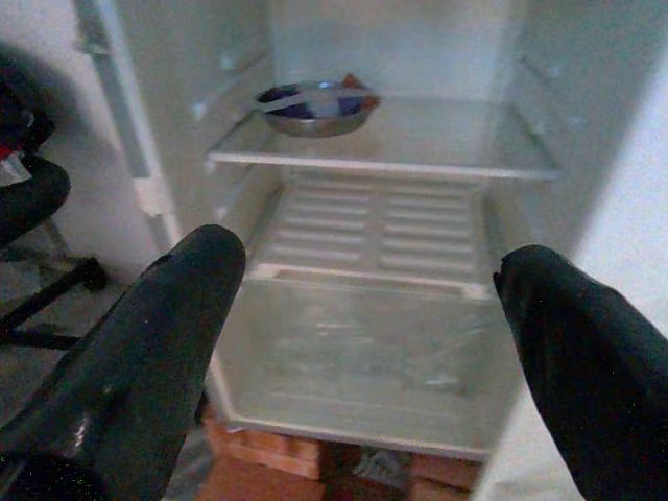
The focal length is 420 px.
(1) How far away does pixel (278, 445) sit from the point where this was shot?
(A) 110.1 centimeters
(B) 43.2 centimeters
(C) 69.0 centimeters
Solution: (C) 69.0 centimeters
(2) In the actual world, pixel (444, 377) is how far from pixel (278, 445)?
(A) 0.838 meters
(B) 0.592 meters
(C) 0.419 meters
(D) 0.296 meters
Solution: (D) 0.296 meters
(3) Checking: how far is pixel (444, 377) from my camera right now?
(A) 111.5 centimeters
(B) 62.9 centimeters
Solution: (B) 62.9 centimeters
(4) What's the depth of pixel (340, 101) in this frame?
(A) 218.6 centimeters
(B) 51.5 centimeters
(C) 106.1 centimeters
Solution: (B) 51.5 centimeters
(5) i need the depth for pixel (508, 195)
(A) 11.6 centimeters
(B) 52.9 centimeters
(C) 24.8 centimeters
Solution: (B) 52.9 centimeters
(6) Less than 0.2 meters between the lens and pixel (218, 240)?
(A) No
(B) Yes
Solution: (B) Yes
